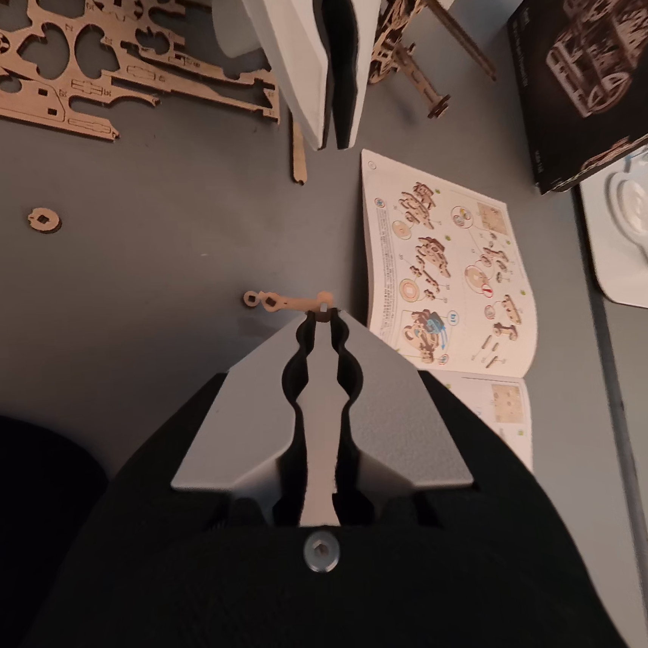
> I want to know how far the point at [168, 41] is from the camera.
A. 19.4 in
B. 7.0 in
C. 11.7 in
B.
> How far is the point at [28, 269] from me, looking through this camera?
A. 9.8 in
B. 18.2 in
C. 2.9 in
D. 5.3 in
D.
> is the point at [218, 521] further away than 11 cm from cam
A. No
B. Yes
A.
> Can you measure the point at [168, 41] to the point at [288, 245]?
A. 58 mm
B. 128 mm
B.
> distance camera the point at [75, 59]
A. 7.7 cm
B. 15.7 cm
B.
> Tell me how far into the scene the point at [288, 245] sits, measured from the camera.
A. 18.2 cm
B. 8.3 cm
A.
